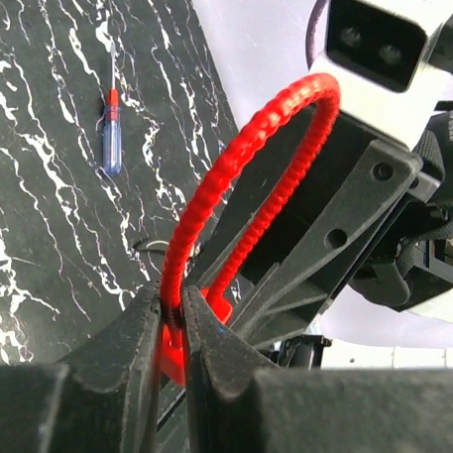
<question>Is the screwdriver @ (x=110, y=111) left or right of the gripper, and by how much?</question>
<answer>Left 7.6 centimetres.</answer>
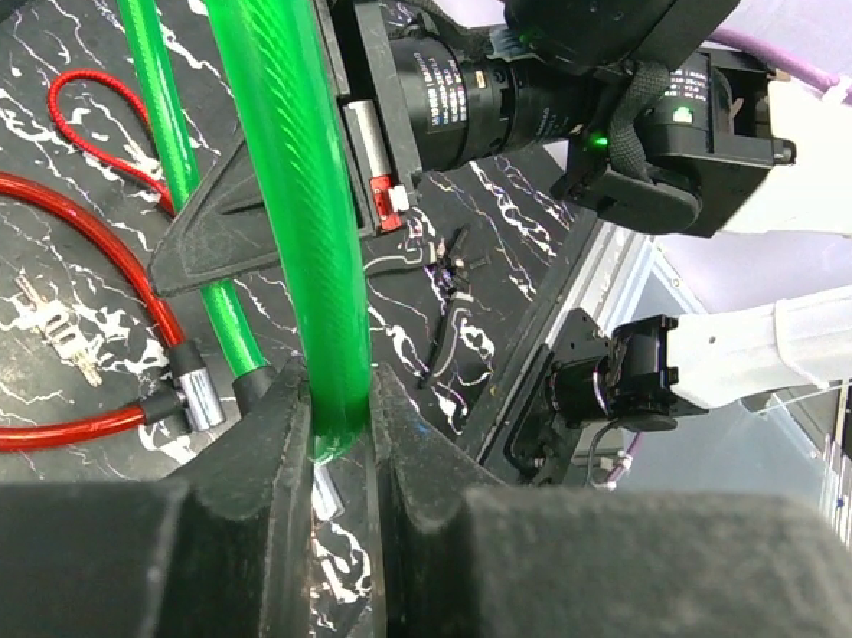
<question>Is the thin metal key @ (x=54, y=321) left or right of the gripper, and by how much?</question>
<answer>Left 18.8 centimetres.</answer>
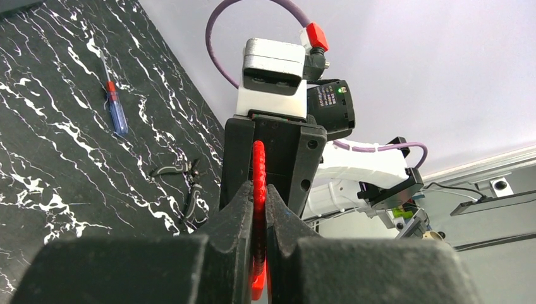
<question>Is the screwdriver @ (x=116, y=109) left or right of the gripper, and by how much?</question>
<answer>Left 26.6 centimetres.</answer>
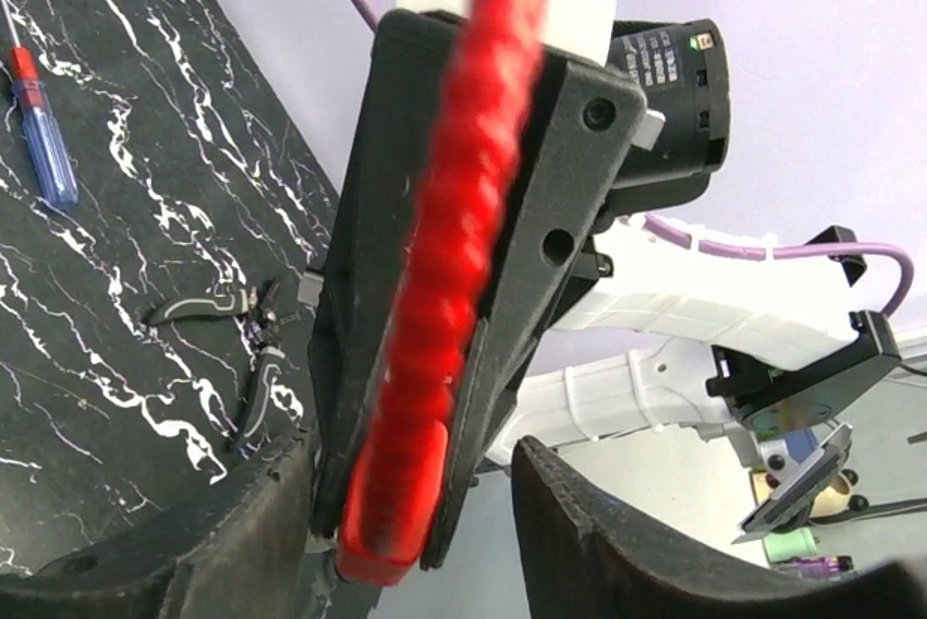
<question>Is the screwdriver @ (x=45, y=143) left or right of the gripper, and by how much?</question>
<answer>Left 23.5 centimetres.</answer>
